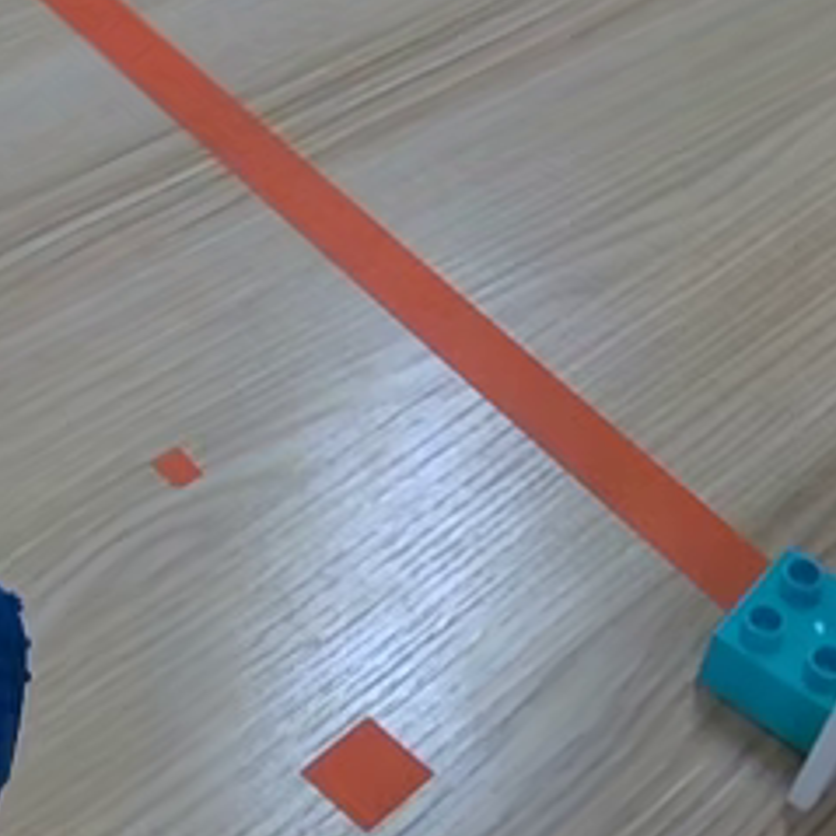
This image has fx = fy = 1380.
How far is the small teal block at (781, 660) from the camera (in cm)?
30.3
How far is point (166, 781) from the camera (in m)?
0.28
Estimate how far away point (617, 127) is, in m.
0.41
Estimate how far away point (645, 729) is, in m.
0.30
